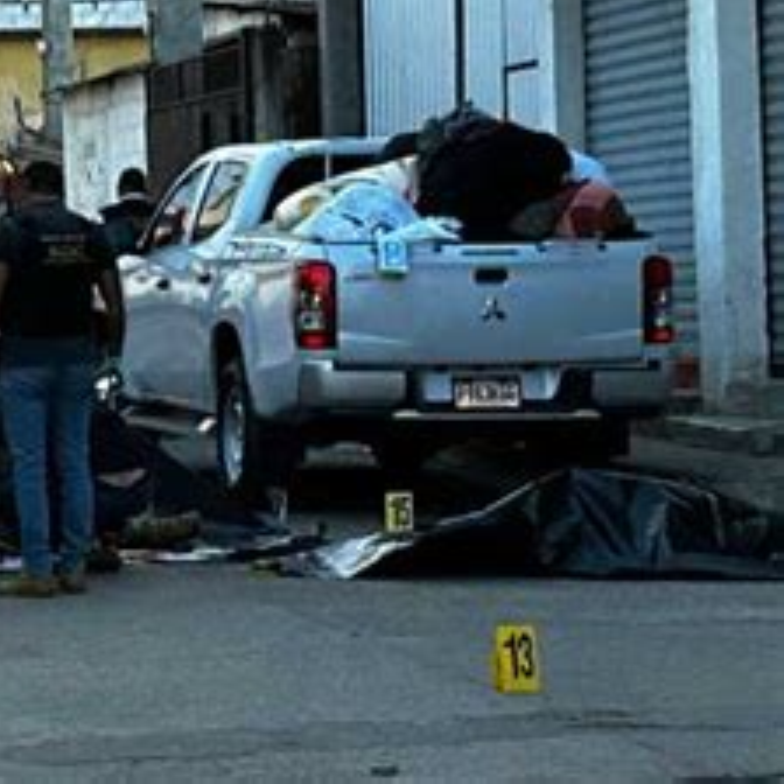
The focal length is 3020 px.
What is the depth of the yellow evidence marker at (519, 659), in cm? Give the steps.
Edges: (516, 622), (516, 695)
Real span across the line of sight ≈ 23.6 cm
Span in the image = 695 - 622 = 73 px
Depth = focal length × real span / span in the image = 3020 × 23.6 / 73 = 976.3 cm
